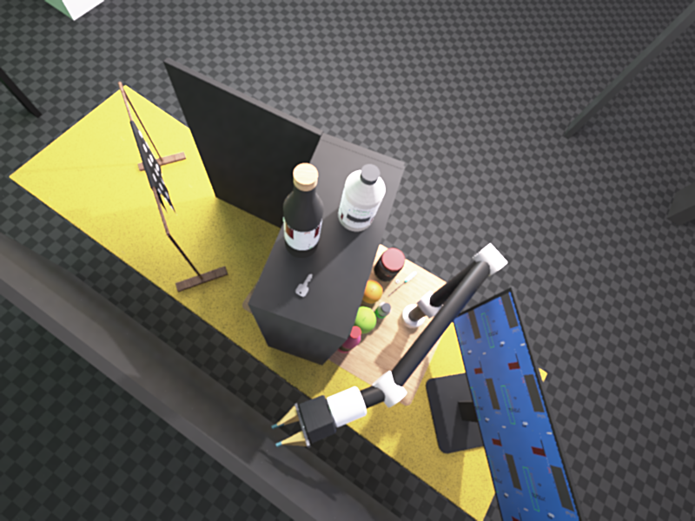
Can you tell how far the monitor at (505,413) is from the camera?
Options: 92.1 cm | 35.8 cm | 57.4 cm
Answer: 92.1 cm
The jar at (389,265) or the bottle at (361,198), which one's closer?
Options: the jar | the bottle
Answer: the bottle
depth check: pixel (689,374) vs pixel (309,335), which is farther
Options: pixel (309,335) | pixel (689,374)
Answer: pixel (689,374)
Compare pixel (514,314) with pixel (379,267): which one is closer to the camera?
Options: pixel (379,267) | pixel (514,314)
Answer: pixel (514,314)
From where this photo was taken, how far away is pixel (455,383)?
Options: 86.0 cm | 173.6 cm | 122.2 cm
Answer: 122.2 cm
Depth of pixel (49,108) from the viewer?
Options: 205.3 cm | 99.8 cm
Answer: 205.3 cm
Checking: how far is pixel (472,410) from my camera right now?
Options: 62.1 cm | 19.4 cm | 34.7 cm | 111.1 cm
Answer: 111.1 cm
